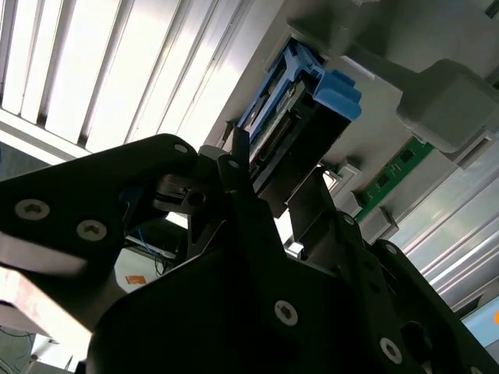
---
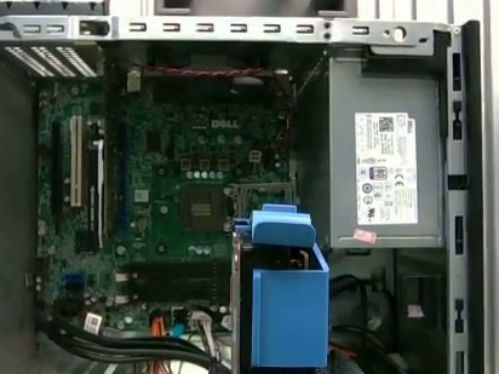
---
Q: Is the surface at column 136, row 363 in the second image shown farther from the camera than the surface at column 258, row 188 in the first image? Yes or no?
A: Yes
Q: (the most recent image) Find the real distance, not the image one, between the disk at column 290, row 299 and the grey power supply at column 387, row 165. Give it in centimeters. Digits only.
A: 23.2
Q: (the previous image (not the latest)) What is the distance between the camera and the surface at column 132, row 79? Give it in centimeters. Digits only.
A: 26.2
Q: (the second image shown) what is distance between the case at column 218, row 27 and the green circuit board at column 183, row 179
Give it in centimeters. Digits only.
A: 18.5
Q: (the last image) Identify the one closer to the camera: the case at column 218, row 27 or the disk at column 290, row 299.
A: disk
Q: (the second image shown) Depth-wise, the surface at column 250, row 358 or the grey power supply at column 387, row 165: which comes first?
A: surface at column 250, row 358
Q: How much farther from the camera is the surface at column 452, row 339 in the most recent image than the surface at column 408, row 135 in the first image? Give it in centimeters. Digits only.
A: 5.6
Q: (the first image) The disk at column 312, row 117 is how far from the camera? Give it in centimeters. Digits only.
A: 11.4
